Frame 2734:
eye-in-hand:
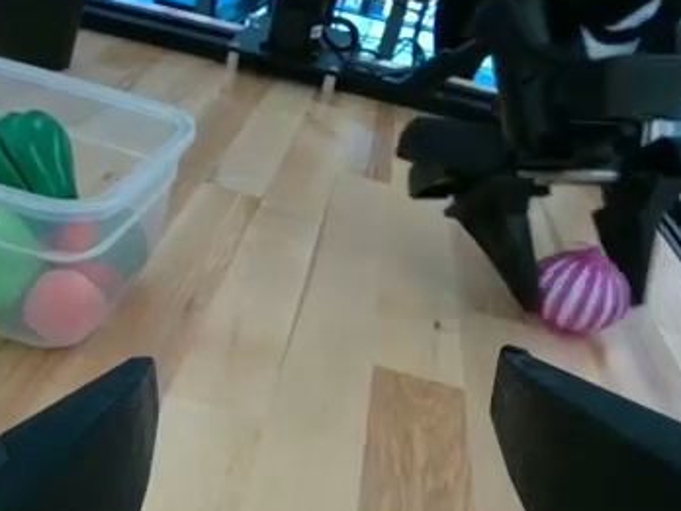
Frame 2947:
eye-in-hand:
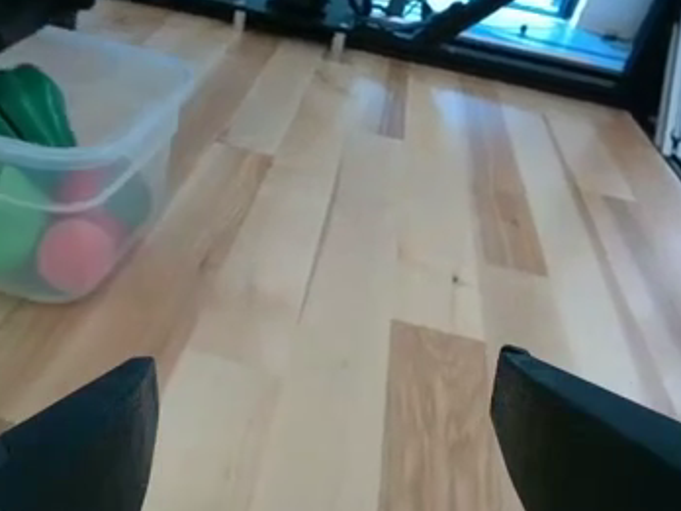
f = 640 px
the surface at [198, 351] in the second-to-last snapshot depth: 29.5 centimetres
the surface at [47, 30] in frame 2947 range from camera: 29.9 centimetres
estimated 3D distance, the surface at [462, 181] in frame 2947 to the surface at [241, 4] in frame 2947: 34.5 centimetres
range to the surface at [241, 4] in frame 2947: 66.5 centimetres
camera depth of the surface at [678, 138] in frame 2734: 40.3 centimetres
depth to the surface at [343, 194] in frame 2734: 48.0 centimetres
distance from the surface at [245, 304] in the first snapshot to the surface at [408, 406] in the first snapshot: 9.9 centimetres
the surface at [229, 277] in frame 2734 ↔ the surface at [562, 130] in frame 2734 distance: 19.9 centimetres
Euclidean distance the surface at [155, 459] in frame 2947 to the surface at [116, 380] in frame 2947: 14.1 centimetres
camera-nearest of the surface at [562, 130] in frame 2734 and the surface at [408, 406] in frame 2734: the surface at [408, 406] in frame 2734
